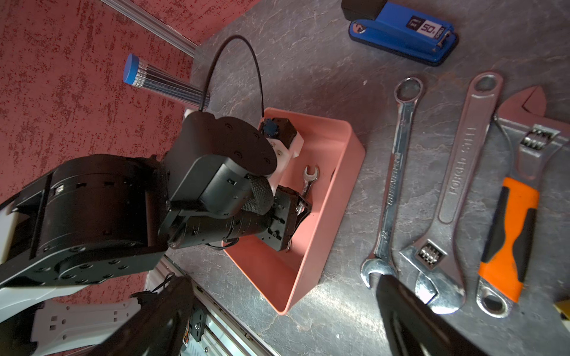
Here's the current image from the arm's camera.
1. Estimate the distance between the camera and the spot at x=170, y=115. Report lengths in millimeters. Tell me briefly.
The depth is 757 millimetres.
2. From where this photo was taken, how far away is the spot at x=156, y=47 in millimeters? Tell me briefly.
Estimated at 705 millimetres.
3. Could you estimate how far the spot at x=470, y=149 is from the camera in millimeters? Tell me briefly.
The spot at x=470, y=149 sits about 215 millimetres away.
4. Does the spot at x=305, y=159 appear closer to the camera than the spot at x=144, y=282 in this picture? Return a boolean.
true
